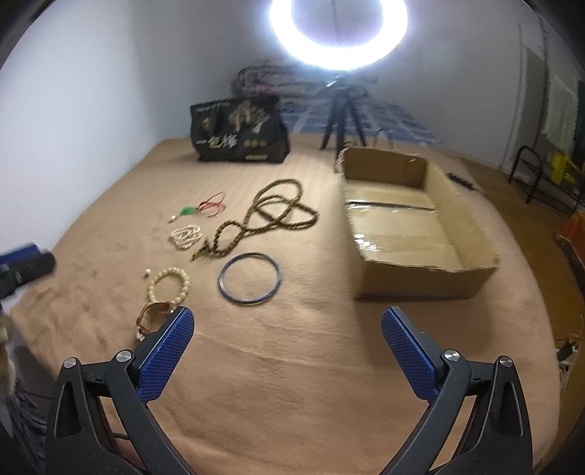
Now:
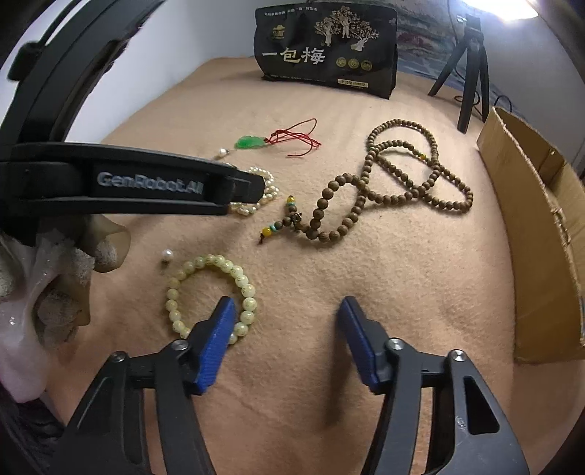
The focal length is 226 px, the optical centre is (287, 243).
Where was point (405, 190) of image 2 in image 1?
[268, 223]
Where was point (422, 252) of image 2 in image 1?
[273, 250]
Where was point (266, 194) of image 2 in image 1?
[196, 236]
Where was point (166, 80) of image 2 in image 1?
[128, 160]
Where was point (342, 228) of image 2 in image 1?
[229, 246]
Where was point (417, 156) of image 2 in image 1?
[285, 201]
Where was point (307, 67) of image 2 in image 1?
[225, 150]
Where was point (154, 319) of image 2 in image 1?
[142, 303]
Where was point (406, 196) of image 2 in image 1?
[268, 226]
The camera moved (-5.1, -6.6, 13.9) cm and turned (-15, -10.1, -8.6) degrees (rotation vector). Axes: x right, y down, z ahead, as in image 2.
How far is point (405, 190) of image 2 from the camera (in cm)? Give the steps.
Same point in image 1: (268, 223)
Lens distortion: too large to triangulate
Estimated depth ~ 15.4 cm
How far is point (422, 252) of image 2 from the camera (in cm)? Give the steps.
Same point in image 1: (273, 250)
Lens distortion: too large to triangulate
Estimated depth ~ 12.6 cm
